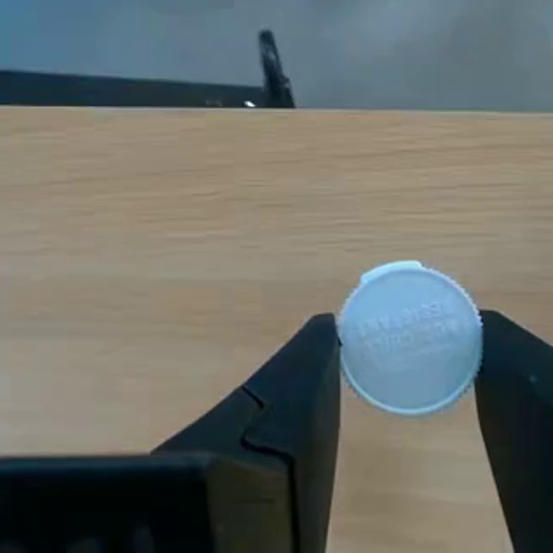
The real-world width of the blue-green bottle at pixel [410, 341] is close to 1.0 in.
Along the camera's viewing axis, the blue-green bottle at pixel [410, 341] is 3.8 in out.
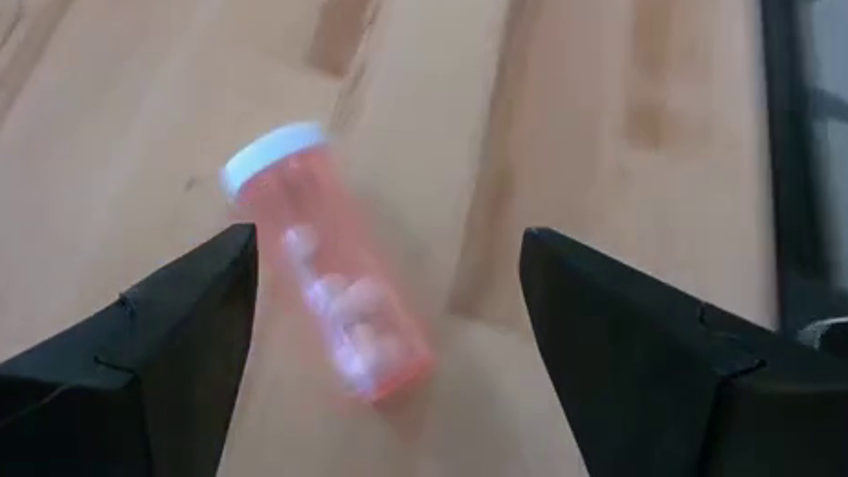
The real-world width of the orange-red medicine bottle at pixel [334, 283] is close to 0.9 in.
Along the camera's viewing axis, the orange-red medicine bottle at pixel [334, 283] is 5.8 in out.
